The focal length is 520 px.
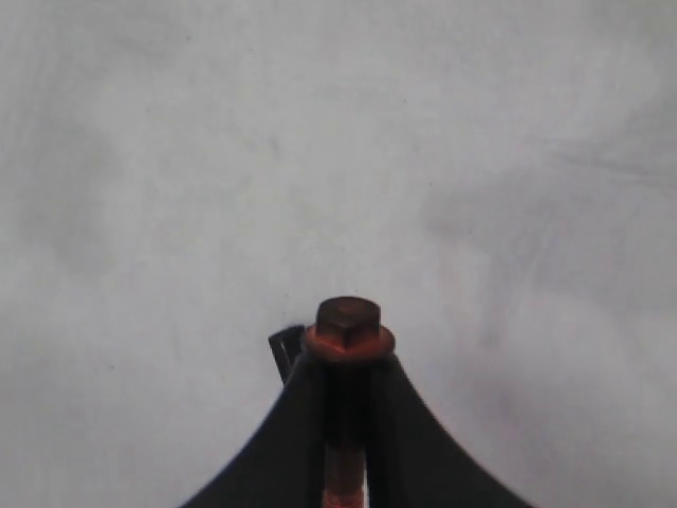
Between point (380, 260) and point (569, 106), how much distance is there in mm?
95

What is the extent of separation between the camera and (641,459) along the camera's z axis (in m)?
0.211

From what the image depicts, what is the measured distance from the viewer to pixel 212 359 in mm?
233

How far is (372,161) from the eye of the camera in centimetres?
21.3

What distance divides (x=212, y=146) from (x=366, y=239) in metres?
0.077

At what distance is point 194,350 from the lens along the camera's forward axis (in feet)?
0.768

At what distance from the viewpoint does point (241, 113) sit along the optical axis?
0.717ft

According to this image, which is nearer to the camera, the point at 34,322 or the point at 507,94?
the point at 507,94

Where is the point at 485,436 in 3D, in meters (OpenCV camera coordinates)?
(0.058, 0.086, 0.219)

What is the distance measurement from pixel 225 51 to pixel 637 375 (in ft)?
0.694

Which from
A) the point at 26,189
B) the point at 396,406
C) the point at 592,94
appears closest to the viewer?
the point at 396,406

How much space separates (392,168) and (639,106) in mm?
95

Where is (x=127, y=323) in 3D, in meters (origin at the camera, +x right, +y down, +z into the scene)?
(-0.099, 0.042, 0.237)

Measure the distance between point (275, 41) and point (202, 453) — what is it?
0.603ft

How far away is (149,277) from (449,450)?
0.613 ft

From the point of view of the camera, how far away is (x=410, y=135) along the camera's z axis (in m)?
0.210

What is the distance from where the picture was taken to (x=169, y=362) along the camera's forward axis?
23.6 centimetres

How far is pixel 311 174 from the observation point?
21.7cm

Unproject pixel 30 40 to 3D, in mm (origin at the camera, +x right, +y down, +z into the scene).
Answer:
(-137, -83, 227)

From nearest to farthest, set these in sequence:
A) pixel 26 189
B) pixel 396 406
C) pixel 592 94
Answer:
1. pixel 396 406
2. pixel 592 94
3. pixel 26 189

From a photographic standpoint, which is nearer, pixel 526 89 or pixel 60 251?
pixel 526 89

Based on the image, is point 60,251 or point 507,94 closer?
point 507,94

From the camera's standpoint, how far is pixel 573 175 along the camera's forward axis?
203 millimetres
